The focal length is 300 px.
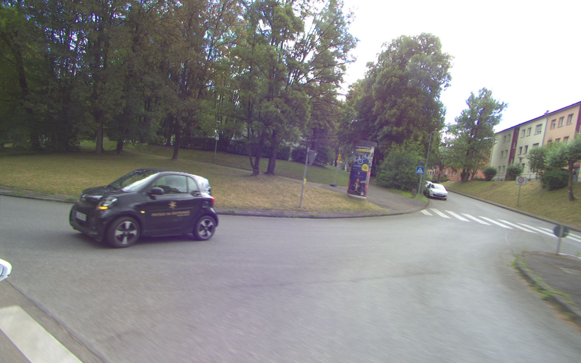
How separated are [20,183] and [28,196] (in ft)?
9.14

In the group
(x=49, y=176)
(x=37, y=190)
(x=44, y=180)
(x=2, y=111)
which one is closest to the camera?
(x=37, y=190)

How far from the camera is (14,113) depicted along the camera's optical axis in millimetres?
21756

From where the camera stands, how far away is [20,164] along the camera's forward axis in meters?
17.0

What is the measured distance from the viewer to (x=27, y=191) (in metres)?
11.3

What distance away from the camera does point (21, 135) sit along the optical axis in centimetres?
2200

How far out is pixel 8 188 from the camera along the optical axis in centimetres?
1174

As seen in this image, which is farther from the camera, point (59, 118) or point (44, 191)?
point (59, 118)

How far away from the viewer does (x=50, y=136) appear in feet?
75.3

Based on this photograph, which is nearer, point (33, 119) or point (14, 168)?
point (14, 168)

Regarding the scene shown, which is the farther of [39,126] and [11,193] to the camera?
[39,126]

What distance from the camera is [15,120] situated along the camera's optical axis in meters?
21.5

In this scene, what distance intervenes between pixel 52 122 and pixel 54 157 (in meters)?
3.41

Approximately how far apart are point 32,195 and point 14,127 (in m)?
15.8

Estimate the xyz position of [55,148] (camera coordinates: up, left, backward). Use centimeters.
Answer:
(313, 1849, -2341)

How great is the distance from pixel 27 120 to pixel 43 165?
887 centimetres

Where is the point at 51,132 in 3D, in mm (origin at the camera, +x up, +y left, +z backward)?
(4275, 18508, -22988)

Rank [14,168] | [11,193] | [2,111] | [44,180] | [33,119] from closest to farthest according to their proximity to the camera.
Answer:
[11,193], [44,180], [14,168], [2,111], [33,119]

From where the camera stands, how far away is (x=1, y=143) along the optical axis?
66.3 feet

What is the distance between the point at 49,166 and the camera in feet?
55.0

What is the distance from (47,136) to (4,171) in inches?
401

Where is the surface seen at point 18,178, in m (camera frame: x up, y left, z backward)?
(0.46, 11.86, -12.98)

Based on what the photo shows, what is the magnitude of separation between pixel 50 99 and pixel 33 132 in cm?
813
